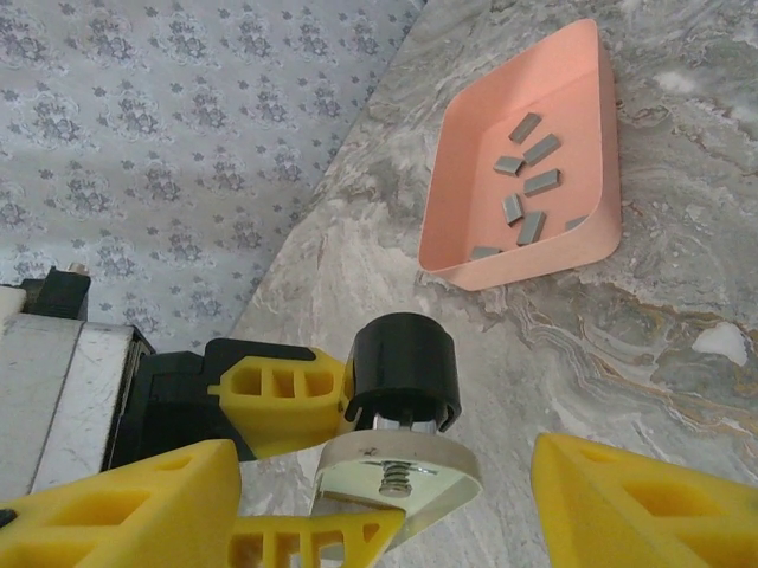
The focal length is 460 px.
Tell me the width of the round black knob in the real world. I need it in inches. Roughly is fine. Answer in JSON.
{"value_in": 1}

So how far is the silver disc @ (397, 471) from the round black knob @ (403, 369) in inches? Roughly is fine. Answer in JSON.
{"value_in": 1}

